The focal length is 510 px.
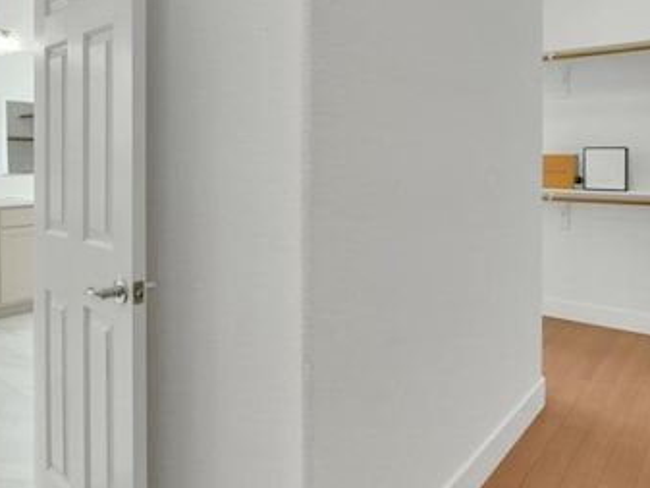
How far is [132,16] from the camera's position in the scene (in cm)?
128

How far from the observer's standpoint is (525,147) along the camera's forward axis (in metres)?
2.16

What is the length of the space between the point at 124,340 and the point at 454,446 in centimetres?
111

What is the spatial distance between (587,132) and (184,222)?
3061mm

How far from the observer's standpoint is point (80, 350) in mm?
1593

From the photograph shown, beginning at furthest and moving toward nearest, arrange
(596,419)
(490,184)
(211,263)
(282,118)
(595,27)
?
(595,27)
(596,419)
(490,184)
(211,263)
(282,118)

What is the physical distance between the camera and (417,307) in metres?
1.53

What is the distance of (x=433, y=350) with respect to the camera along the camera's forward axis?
1.62m

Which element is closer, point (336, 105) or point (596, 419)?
point (336, 105)

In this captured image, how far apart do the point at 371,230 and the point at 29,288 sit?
397 centimetres

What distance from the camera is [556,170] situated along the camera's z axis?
11.2ft

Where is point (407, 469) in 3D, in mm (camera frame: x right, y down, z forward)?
(253, 650, 1556)

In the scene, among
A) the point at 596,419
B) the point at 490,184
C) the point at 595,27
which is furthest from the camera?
the point at 595,27

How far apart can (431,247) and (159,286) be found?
0.81 m

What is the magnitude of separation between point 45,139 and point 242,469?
1203 mm

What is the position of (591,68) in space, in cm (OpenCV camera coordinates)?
(187, -123, 330)

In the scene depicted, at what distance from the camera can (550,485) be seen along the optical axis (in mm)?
1914

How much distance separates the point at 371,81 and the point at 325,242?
0.44 metres

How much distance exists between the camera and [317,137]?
1.15m

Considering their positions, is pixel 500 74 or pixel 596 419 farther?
pixel 596 419

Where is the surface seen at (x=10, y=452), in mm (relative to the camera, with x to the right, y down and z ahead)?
(-1295, 852, 2402)

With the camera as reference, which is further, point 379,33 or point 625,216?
point 625,216

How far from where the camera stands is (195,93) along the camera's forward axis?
1376mm
